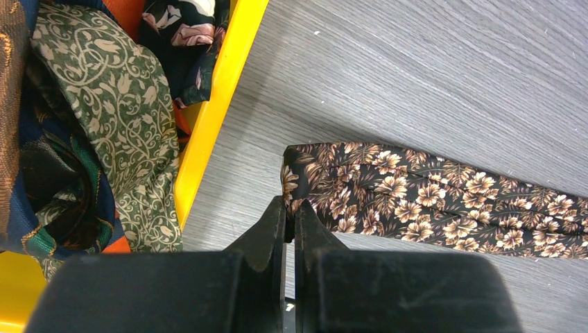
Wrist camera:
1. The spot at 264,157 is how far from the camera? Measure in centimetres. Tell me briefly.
The depth is 22.4 centimeters.
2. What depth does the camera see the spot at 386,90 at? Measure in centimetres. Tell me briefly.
It's about 21.6 centimeters away.
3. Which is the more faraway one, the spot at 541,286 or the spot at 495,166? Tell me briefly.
The spot at 541,286 is further.
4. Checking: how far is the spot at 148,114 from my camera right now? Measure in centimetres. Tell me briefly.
It's roughly 12.2 centimeters from the lens.
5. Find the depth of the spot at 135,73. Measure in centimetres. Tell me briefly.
The spot at 135,73 sits about 11.4 centimeters away.
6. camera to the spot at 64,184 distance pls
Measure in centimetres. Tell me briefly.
Roughly 10.6 centimeters from the viewpoint.
